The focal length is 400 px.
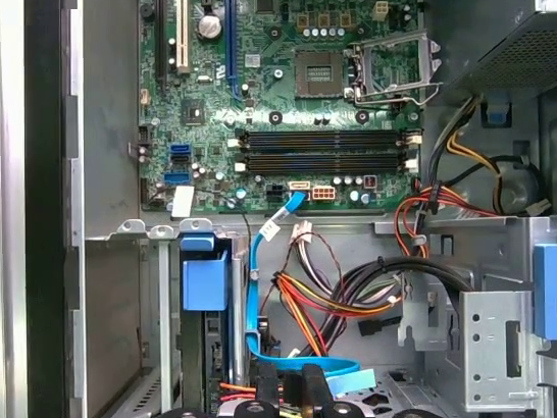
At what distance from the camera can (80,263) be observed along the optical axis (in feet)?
0.650

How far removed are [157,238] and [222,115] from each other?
0.176 m

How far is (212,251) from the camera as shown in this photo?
21.6cm

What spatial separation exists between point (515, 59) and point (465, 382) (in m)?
0.209

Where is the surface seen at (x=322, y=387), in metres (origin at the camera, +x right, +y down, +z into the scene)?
(0.014, 0.059, 0.130)

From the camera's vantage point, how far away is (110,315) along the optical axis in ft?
0.943

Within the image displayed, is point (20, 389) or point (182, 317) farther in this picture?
point (20, 389)

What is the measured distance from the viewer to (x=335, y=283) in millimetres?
357

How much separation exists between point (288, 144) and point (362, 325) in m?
0.173

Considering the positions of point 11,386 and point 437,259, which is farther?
point 11,386

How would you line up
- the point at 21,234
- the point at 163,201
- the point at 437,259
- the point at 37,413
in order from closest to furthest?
the point at 37,413
the point at 437,259
the point at 163,201
the point at 21,234

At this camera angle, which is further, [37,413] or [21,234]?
[21,234]

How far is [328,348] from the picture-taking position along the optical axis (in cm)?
29.3

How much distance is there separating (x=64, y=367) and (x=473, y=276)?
24.5cm

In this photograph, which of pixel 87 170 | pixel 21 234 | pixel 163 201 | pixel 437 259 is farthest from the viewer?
pixel 21 234

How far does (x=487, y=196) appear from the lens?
1.187 ft

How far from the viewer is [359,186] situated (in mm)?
351

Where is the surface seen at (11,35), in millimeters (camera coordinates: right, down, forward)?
(-252, -164, 374)

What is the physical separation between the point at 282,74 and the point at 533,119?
0.742 ft

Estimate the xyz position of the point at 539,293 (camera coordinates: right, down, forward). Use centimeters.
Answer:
(12.7, 4.1, 19.8)

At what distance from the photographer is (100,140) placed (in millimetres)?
282

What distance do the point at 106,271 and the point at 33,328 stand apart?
94mm

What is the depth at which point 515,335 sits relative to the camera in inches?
8.01
